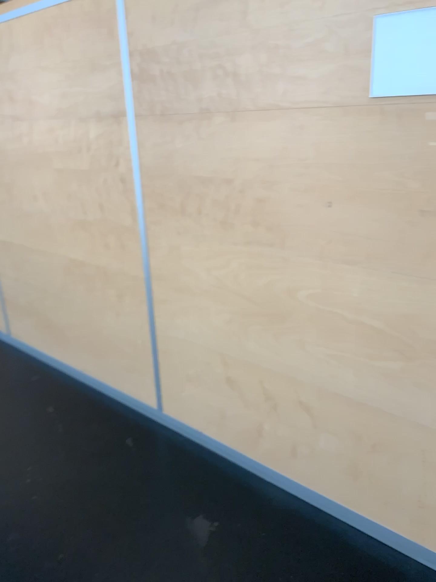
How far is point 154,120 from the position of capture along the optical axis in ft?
6.39

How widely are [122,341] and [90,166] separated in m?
0.89

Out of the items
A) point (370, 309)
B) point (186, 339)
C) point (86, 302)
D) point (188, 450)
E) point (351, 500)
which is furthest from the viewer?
point (86, 302)

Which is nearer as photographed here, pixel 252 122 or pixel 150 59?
pixel 252 122

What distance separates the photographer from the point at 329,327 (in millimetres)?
1709

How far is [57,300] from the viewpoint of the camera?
285 centimetres

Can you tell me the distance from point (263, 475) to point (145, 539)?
22.0 inches

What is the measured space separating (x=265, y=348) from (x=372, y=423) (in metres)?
0.48

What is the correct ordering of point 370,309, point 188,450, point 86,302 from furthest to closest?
point 86,302 → point 188,450 → point 370,309

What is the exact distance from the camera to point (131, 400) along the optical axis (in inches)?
104

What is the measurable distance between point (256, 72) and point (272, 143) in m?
0.23

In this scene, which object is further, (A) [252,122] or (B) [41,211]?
(B) [41,211]

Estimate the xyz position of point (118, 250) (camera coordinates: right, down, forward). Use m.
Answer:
(-0.48, -0.17, 2.35)

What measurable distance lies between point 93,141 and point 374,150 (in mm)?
1326

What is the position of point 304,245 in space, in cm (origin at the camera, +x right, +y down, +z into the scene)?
(30, -13, 168)

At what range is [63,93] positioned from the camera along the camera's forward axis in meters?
2.27

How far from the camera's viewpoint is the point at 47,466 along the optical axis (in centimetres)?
232

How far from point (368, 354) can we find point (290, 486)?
2.52 ft

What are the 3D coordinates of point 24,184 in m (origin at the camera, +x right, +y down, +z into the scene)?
(-1.06, -0.56, 2.70)

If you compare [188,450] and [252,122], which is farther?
[188,450]

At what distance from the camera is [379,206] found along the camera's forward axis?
146cm

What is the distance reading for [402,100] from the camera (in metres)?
1.33

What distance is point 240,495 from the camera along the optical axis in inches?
82.3
